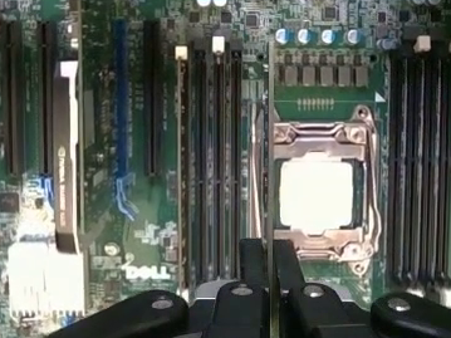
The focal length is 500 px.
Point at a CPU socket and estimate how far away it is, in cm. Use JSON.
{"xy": [320, 189], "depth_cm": 28.9}
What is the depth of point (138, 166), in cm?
29.5
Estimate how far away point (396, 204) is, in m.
0.293
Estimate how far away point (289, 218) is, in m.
0.290
